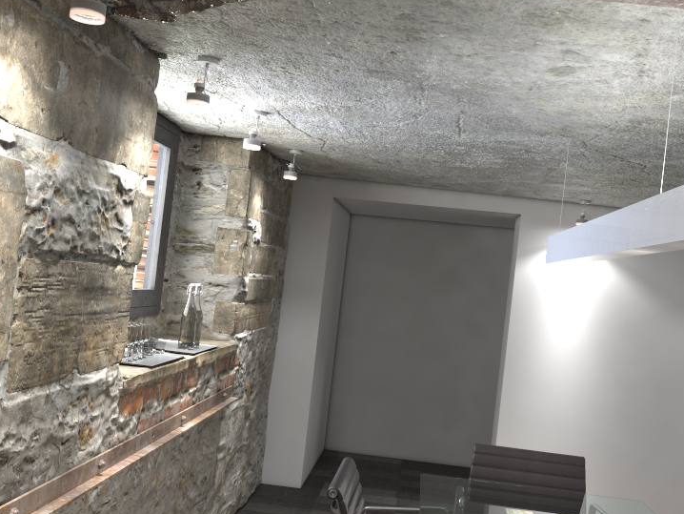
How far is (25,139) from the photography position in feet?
6.70

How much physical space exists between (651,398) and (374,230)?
2.67m

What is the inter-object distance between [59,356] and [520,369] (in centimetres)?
391

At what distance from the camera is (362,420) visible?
7136 mm

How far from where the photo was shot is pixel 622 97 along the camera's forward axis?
2673 millimetres

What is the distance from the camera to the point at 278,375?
230 inches

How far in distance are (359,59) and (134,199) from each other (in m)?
0.85

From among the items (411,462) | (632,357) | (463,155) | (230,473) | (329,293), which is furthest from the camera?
(411,462)

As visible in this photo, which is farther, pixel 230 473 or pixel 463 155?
pixel 230 473

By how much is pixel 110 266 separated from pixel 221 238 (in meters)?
1.89

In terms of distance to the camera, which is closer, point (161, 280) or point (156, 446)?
point (156, 446)

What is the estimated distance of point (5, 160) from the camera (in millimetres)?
1944

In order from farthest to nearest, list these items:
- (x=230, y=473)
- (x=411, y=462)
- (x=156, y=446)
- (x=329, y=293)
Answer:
(x=411, y=462) → (x=329, y=293) → (x=230, y=473) → (x=156, y=446)

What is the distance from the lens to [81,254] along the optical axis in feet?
7.87

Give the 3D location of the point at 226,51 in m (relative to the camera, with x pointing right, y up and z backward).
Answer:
(-0.37, 0.65, -2.71)

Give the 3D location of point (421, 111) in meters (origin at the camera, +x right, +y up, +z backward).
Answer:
(0.31, 0.56, -3.26)

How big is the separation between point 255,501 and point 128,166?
127 inches

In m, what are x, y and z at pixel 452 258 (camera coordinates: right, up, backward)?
(0.94, -0.02, -7.11)

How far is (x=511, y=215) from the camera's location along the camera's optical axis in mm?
5852

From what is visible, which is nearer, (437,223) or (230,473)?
(230,473)

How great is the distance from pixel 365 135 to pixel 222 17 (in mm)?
1694

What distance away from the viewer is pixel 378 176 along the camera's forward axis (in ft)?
18.1

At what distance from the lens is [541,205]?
18.7ft
